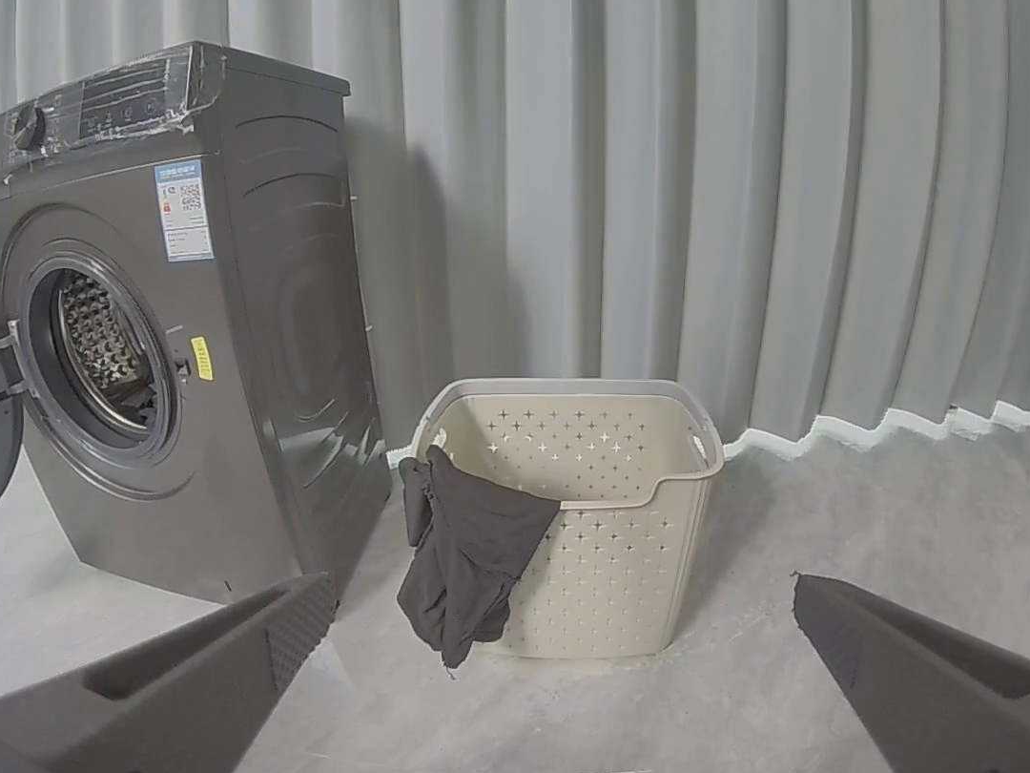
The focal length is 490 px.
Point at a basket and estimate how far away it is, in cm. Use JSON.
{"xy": [631, 456], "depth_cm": 80.0}
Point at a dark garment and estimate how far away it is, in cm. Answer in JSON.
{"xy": [472, 532], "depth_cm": 52.3}
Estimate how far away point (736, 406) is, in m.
1.154
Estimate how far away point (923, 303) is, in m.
1.096
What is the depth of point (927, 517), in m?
0.886
